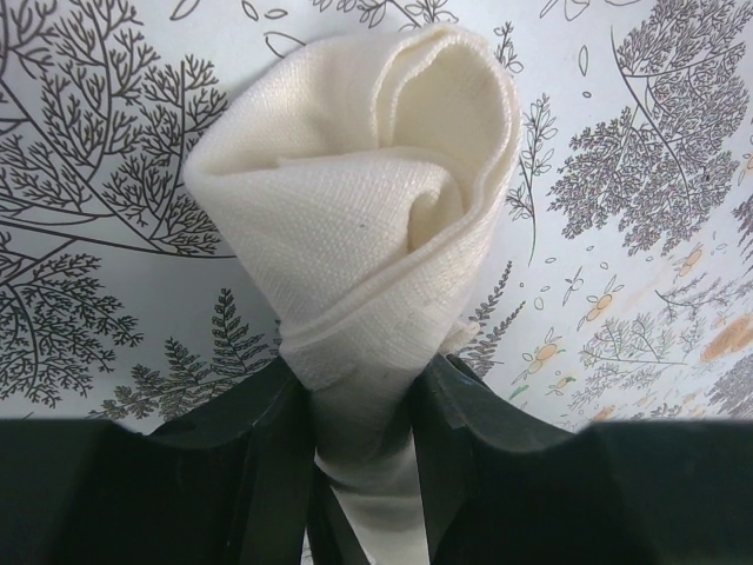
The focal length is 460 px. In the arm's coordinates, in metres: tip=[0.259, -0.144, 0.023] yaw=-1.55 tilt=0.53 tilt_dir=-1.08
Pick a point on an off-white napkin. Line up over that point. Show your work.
Off-white napkin: at (351, 179)
Spot straight below the gripper: (352, 327)
Offset right in the picture ≈ -0.012 m
Offset up in the picture ≈ 0.065 m
Picture right, in the arm's axes = (cos(yaw), sin(yaw)) = (cos(-1.55), sin(-1.55)) = (0.021, -1.000)
Picture up, in the arm's axes = (-sin(yaw), cos(yaw)) = (1.000, 0.021)
Move = offset right × picture right + offset up × picture up = -0.012 × (0.021, -1.000) + 0.065 × (1.000, 0.021) = (0.065, 0.013) m
New position = tip + move = (0.259, -0.144) + (0.065, 0.013) = (0.324, -0.131) m
Distance to move = √(0.065² + 0.013²) = 0.066 m
Lined up already (within 0.02 m)? 0.066 ≥ 0.02, so no
